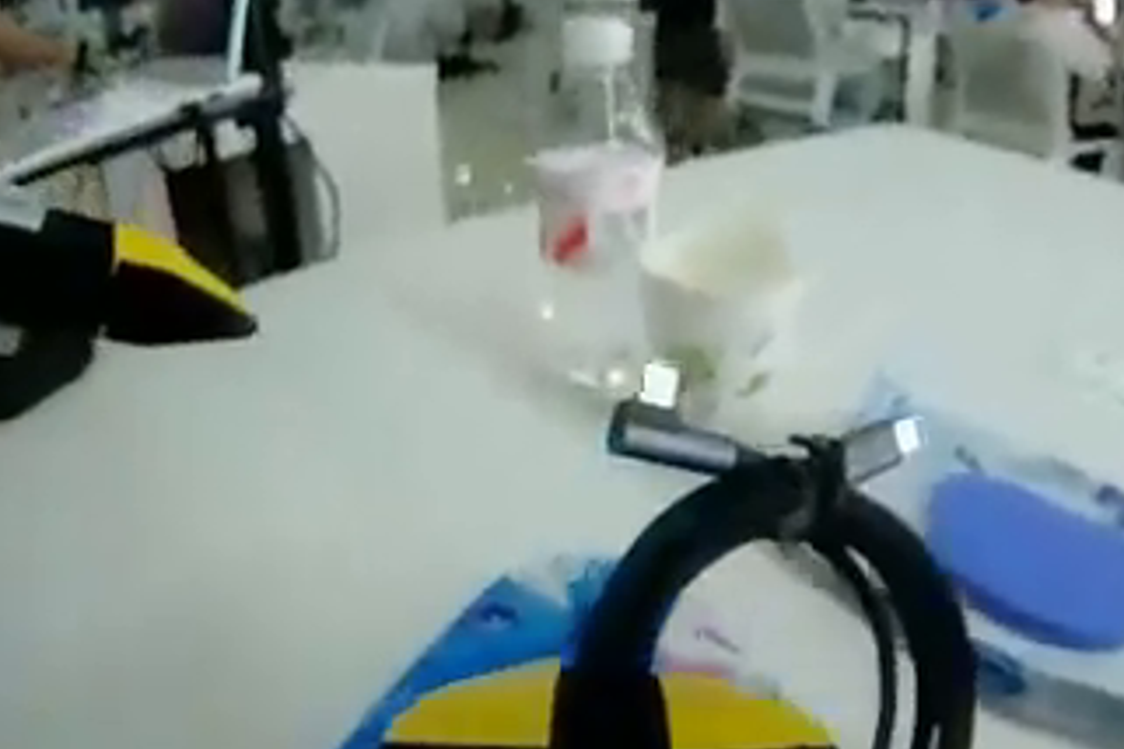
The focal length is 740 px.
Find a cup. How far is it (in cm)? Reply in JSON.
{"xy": [733, 260], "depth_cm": 32.2}
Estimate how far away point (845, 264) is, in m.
0.517
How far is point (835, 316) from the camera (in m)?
0.440
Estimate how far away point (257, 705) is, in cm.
19.7
